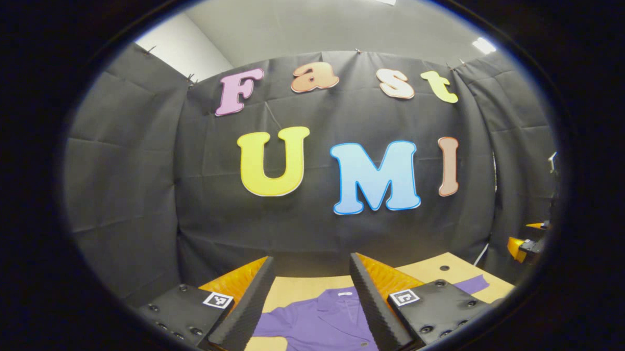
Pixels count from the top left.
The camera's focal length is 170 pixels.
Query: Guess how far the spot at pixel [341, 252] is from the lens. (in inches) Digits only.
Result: 26.2
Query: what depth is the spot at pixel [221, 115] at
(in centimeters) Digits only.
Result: 79.7
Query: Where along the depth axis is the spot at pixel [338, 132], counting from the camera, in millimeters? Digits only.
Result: 711
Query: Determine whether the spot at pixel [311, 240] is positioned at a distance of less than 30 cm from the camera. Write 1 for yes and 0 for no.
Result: 0
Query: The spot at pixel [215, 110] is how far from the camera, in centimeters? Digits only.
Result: 81.1
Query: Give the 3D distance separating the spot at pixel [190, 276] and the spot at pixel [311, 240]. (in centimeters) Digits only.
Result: 90.4
